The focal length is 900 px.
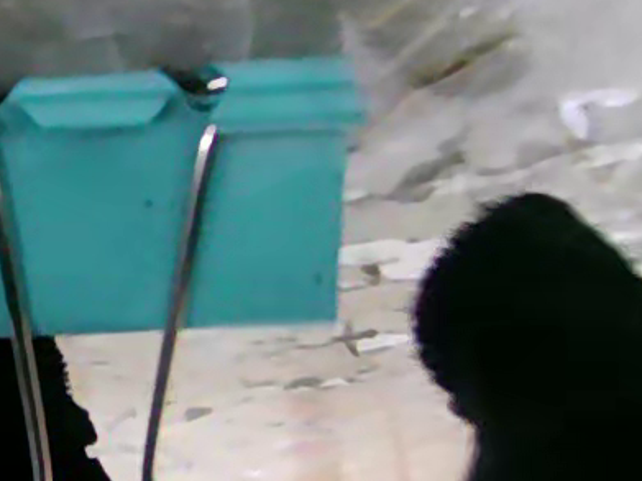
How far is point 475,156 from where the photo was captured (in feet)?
0.407

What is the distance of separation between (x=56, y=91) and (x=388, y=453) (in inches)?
9.62

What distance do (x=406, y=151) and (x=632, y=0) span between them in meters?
0.030

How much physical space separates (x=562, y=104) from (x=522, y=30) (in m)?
0.018

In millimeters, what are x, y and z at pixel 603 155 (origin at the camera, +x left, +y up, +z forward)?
(-33, 11, 131)

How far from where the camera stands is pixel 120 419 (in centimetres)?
22.6

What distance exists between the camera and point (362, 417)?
26.0 cm

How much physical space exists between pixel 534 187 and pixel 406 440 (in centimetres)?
17.5

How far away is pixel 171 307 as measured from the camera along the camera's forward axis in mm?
100

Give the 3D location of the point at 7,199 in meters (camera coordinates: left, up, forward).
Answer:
(0.032, 0.004, 0.090)

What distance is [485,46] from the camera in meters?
0.101

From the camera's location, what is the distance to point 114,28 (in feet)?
0.279

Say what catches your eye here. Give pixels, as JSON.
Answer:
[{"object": "teal binder clip", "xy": [107, 192]}]

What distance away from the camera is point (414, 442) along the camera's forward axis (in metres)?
0.299

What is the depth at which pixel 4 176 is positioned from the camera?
0.088m
